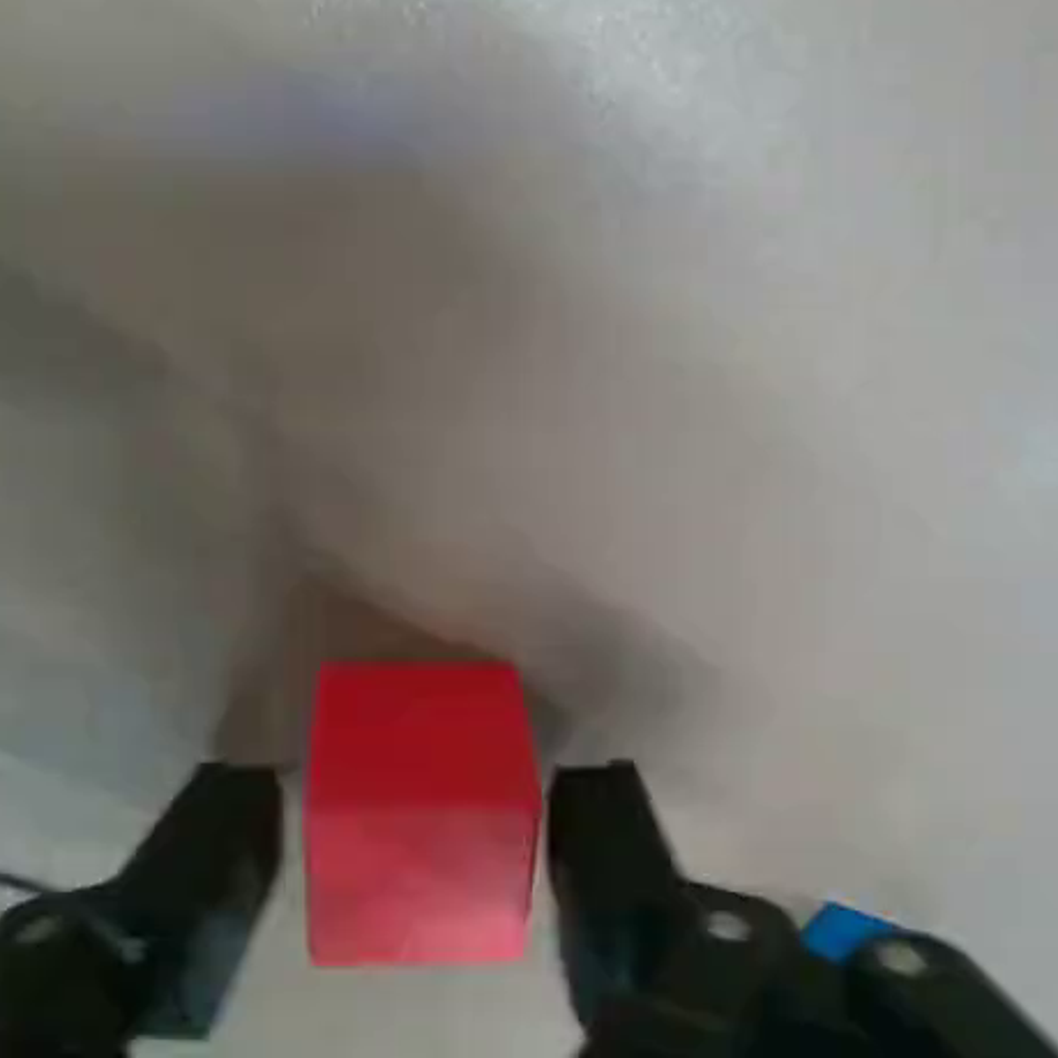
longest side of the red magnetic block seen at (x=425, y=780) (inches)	1.8
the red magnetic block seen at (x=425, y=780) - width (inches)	1.3
